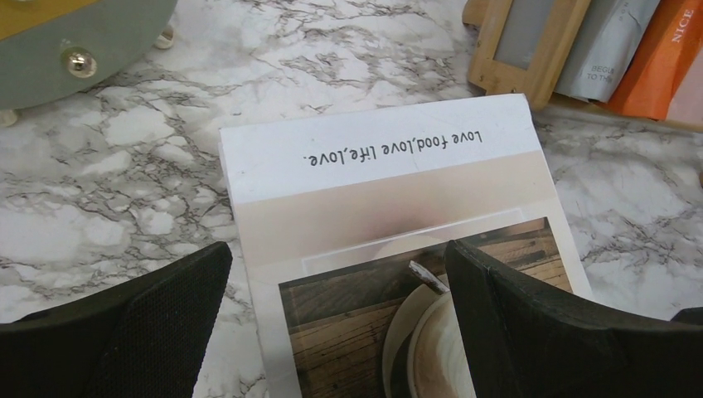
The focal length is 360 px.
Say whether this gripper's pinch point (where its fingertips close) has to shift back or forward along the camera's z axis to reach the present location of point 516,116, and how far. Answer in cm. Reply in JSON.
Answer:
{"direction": "forward", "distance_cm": 3.7}

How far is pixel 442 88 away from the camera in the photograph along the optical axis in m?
0.43

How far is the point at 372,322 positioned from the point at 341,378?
2.4 cm

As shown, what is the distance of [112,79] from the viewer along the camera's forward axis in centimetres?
34.6

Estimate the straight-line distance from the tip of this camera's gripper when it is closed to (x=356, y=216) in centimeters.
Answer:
1.6

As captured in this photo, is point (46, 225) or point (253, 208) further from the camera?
point (46, 225)

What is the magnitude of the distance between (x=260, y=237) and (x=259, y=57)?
12.03 inches

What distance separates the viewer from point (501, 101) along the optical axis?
0.609 feet

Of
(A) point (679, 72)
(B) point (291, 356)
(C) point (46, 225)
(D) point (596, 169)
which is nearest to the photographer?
(B) point (291, 356)

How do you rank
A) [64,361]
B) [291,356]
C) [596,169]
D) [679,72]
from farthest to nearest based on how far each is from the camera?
[596,169] > [679,72] > [291,356] > [64,361]

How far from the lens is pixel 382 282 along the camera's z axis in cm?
15.0

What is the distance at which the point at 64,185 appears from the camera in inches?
12.31

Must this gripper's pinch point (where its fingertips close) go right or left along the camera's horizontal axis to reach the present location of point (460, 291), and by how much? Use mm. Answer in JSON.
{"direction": "right", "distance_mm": 46}

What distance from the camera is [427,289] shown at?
154 mm

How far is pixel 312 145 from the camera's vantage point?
6.15 inches

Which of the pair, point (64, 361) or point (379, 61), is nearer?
point (64, 361)

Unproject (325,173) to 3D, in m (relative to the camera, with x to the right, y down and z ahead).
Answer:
(-0.013, -0.013, 0.155)

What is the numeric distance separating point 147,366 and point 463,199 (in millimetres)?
136

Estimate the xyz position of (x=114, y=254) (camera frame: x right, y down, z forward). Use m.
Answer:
(-0.207, 0.044, 0.307)

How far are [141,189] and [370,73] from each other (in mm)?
268

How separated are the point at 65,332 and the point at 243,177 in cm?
9.0

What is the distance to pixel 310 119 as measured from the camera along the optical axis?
15.9 centimetres

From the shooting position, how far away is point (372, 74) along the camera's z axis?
41.3cm

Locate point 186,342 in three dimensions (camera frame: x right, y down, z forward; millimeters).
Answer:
(-52, 43, 110)

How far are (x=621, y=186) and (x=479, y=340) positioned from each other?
0.45m

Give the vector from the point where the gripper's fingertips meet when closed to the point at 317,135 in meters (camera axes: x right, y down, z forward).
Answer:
(-0.009, -0.048, 0.009)
